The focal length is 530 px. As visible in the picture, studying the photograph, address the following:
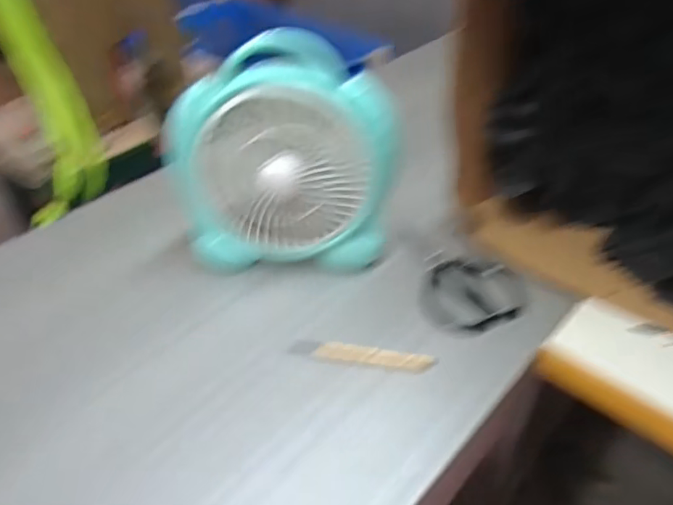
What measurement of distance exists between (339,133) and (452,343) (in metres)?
0.248

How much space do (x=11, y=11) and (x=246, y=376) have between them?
650 mm

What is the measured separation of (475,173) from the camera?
0.643m

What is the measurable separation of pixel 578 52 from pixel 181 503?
55.0 cm

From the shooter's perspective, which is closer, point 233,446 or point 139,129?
point 233,446

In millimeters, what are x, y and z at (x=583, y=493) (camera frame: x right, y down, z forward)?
(503, 492, 1092)

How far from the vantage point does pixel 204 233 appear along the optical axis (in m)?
0.642

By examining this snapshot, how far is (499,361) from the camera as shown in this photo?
53.5 cm

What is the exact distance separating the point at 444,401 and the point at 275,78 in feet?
1.154

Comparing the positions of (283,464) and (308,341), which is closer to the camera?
(283,464)

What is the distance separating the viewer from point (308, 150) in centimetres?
56.0

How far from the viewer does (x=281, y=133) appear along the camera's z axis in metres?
0.555

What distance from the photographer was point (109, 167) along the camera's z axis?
84.7cm

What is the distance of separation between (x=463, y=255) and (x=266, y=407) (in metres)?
0.301

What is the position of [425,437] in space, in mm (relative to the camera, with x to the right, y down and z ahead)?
(79, 164, 472)

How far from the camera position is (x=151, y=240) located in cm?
65.4

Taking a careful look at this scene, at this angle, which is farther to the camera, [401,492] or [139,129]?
[139,129]

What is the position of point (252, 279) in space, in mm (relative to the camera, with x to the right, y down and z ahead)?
(-98, 32, 617)

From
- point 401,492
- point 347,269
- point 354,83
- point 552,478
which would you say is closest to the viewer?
point 401,492

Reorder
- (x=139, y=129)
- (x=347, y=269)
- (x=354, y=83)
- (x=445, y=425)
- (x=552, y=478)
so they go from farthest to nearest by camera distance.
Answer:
(x=552, y=478)
(x=139, y=129)
(x=347, y=269)
(x=354, y=83)
(x=445, y=425)

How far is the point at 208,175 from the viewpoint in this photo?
0.589 meters

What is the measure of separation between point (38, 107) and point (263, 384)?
59.4 centimetres

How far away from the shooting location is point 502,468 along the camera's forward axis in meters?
0.929
